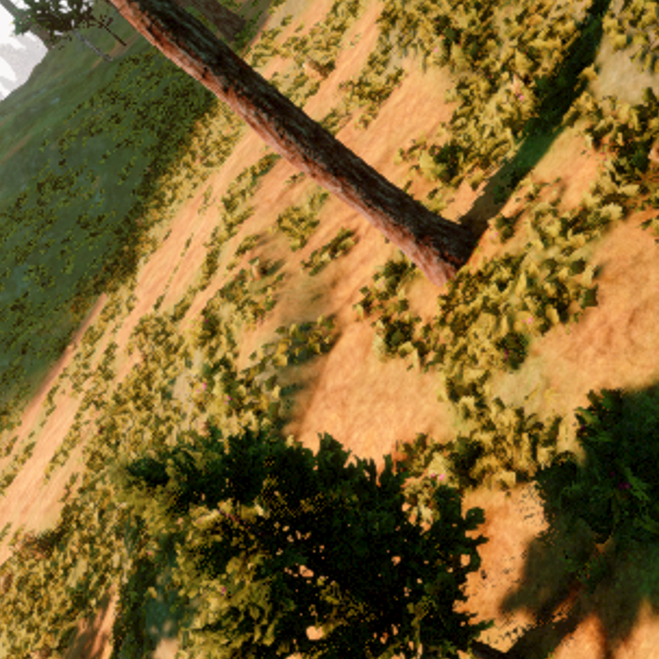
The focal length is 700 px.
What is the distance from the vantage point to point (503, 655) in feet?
19.7

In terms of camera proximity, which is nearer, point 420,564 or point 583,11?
point 420,564

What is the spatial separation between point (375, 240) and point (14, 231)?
86.9ft

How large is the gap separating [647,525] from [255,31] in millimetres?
24708

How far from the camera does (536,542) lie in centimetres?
665

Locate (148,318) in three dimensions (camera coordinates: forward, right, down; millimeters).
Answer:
(20367, -4715, -484)

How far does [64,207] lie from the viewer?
33372 mm

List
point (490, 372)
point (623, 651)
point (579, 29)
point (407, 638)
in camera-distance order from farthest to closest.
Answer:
1. point (579, 29)
2. point (490, 372)
3. point (623, 651)
4. point (407, 638)

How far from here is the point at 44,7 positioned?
3631 cm

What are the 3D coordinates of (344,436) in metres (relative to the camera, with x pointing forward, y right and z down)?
(9.93, 0.28, 1.35)

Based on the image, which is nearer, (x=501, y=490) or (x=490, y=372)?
(x=501, y=490)

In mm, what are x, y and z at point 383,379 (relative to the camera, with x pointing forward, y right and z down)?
(9747, 788, 623)

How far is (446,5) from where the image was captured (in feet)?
44.3

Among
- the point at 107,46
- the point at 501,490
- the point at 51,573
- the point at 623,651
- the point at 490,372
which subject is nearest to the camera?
the point at 623,651

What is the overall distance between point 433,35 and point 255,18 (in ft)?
55.1

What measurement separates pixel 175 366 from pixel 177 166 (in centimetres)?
1192

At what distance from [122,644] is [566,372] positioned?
9.83 metres

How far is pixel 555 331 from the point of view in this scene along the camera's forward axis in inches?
273

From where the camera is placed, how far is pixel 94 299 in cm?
2858

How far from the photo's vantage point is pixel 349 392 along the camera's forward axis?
10.3 m

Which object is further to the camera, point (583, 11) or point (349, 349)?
point (349, 349)

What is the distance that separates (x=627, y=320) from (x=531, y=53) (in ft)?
16.9

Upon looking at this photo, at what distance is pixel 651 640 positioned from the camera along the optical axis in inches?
206
